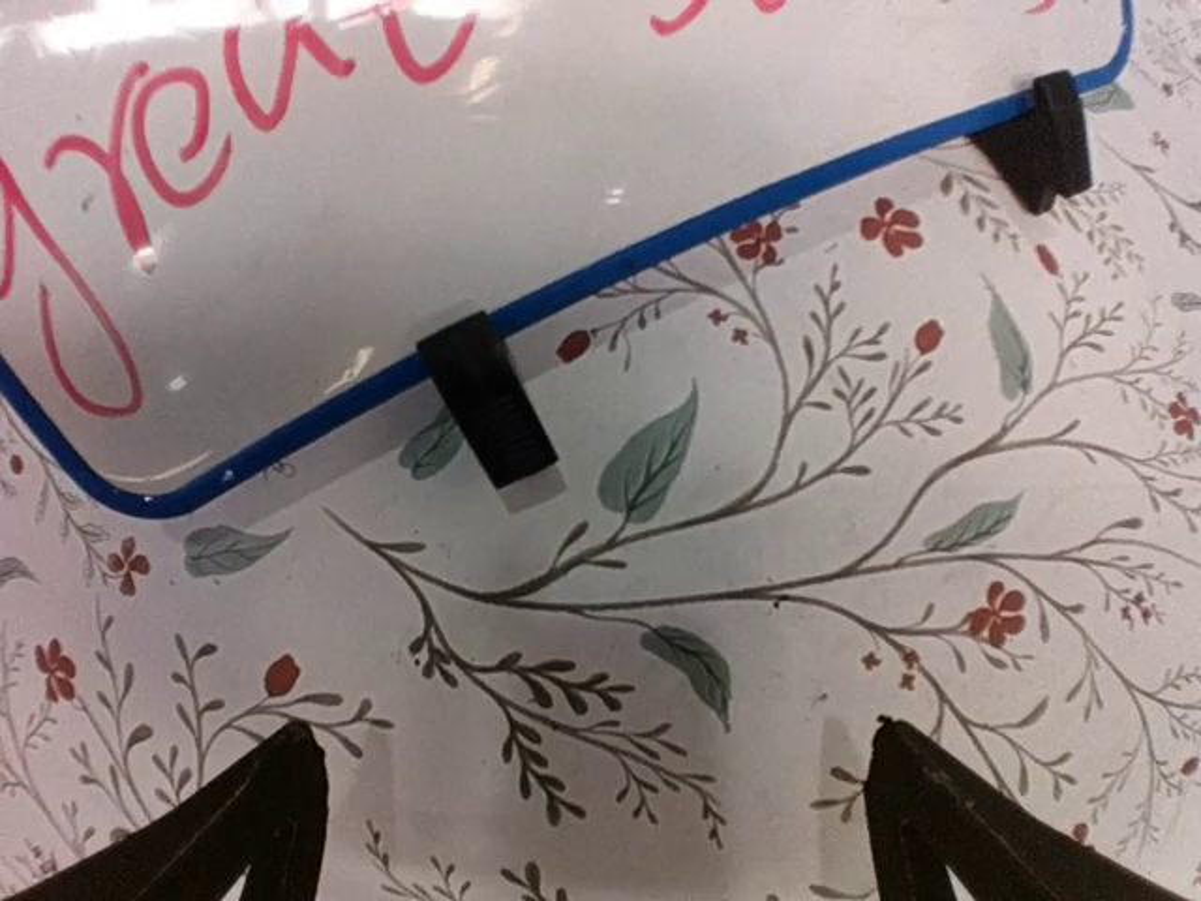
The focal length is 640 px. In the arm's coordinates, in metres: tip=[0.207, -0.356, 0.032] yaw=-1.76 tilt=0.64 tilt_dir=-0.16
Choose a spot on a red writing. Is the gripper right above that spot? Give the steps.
Red writing: at (139, 89)
Spot straight below the gripper: (599, 723)
Offset right in the picture: about -0.073 m
Offset up in the picture: about 0.102 m
Picture right, in the arm's axes = (cos(yaw), sin(yaw)) = (cos(-1.76), sin(-1.76)) = (-0.188, -0.982)
Picture up, in the arm's axes = (-sin(yaw), cos(yaw)) = (0.982, -0.188)
Move = offset right * picture right + offset up * picture up = -0.073 * (-0.188, -0.982) + 0.102 * (0.982, -0.188) = (0.114, 0.053) m
New position = tip + move = (0.207, -0.356) + (0.114, 0.053) = (0.321, -0.303) m
Length of the move = sqrt(0.114^2 + 0.053^2) = 0.126 m
Lined up (within 0.02 m)? 0.126 >= 0.02, so no
